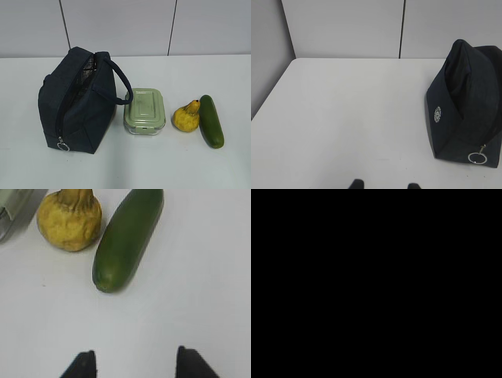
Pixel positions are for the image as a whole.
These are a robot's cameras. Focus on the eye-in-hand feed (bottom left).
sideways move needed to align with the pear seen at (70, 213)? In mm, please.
Roughly 63 millimetres to the left for the pear seen at (70, 213).
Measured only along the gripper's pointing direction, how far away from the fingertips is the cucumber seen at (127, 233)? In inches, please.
Estimated 11.8 inches.
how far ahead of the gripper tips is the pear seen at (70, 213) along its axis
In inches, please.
11.7 inches along the approach axis.
